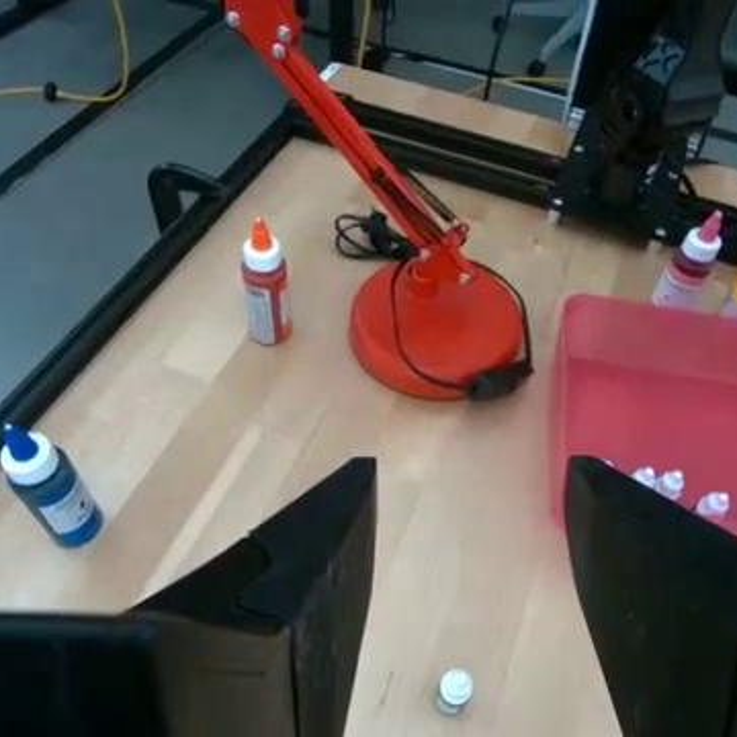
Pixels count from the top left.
### Suppose the small bottle seen at (48, 484) is dragged straight away from the white cap seen at (457, 682). Which way does it move in the camera's view, right or left?
Left.

### If a robot wrongly reported which side of the small bottle seen at (48, 484) the white cap seen at (457, 682) is on, what did it report, left or right?
Left.

### If paint floods the photo upward from the bottom, does the white cap seen at (457, 682) stay clear of it longer than the small bottle seen at (48, 484)?
No.

